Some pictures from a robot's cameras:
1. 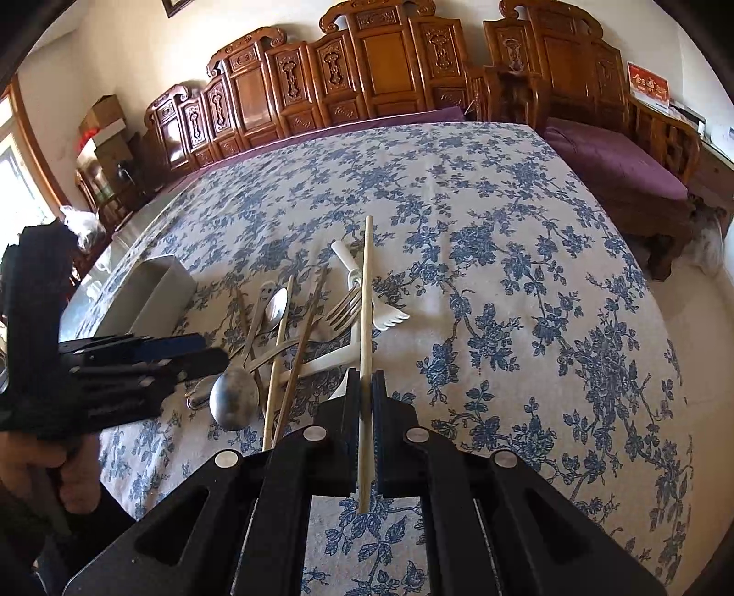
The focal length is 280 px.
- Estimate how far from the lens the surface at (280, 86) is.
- about 102.1 centimeters
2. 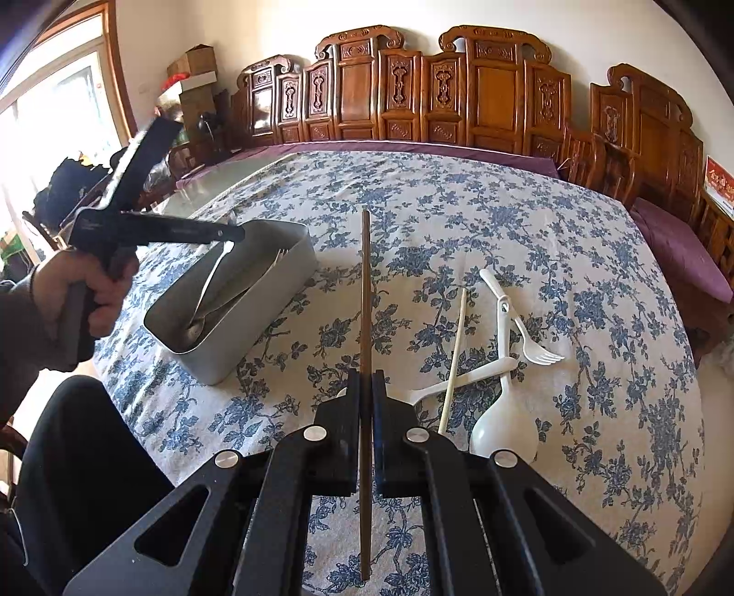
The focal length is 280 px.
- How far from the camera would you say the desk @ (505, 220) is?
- about 39.0 centimeters
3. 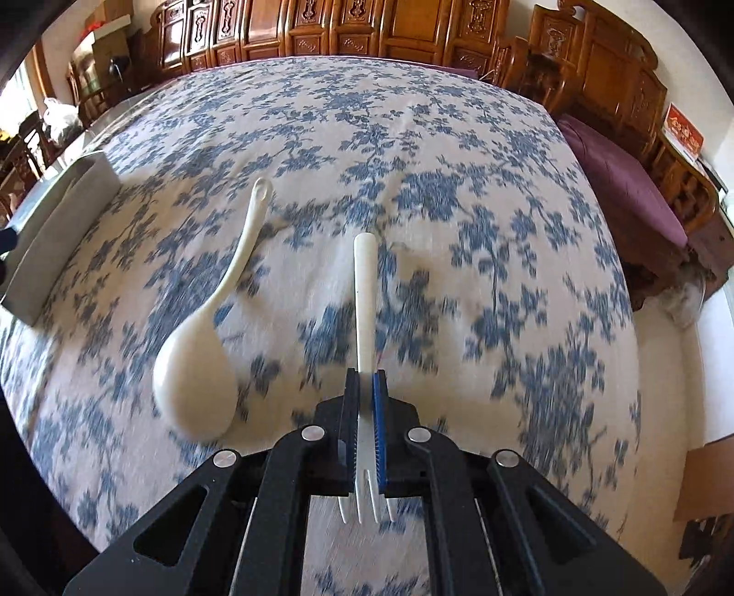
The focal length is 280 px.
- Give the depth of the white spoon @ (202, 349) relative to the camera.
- about 11.5 centimeters
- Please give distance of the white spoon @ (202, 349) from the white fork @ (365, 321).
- about 8.1 centimeters
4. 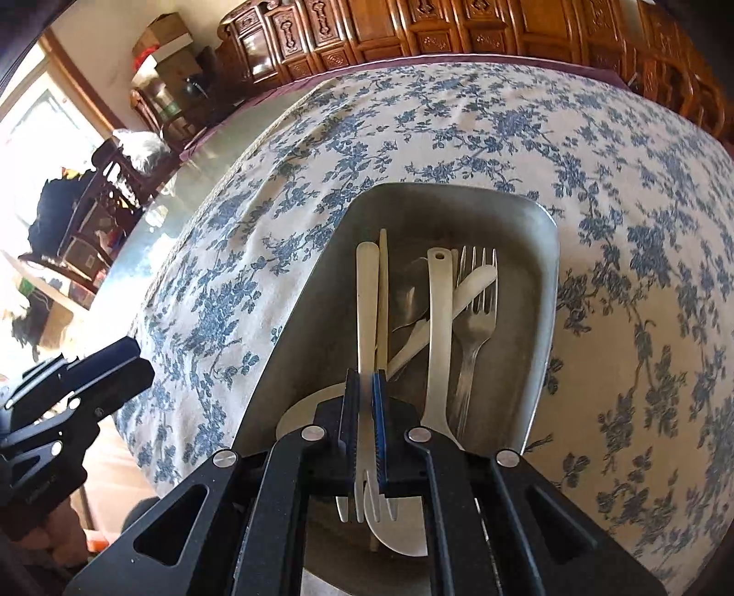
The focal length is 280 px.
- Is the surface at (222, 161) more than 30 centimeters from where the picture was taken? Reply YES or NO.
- YES
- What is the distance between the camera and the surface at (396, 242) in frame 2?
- about 36.7 centimeters
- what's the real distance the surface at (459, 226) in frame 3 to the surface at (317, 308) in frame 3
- about 11.4 centimeters
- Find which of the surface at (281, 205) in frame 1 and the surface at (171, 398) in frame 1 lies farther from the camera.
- the surface at (281, 205) in frame 1
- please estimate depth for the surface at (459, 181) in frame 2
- about 50.6 centimeters
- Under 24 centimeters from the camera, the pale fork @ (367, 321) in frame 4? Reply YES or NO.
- YES
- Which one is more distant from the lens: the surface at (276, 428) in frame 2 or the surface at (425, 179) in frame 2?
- the surface at (425, 179) in frame 2
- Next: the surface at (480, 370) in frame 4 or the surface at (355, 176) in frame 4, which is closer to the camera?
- the surface at (480, 370) in frame 4
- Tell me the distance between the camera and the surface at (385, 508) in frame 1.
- about 14.2 centimeters
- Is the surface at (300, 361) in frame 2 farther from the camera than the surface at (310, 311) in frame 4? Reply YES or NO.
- YES
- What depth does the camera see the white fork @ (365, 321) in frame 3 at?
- about 14.1 centimeters
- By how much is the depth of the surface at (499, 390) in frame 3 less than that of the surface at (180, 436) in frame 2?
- 7.1 centimeters
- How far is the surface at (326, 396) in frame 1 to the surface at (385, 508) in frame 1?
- about 9.1 centimeters
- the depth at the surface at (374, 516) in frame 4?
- about 10.2 centimeters
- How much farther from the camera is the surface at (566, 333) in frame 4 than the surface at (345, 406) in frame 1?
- 4.3 centimeters
